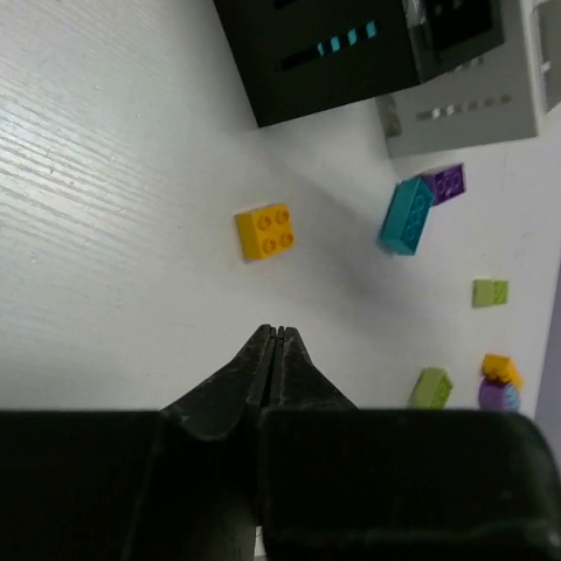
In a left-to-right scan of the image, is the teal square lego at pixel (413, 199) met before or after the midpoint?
After
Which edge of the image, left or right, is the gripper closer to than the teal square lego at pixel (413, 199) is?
Left
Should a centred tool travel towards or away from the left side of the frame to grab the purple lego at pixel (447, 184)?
Away from
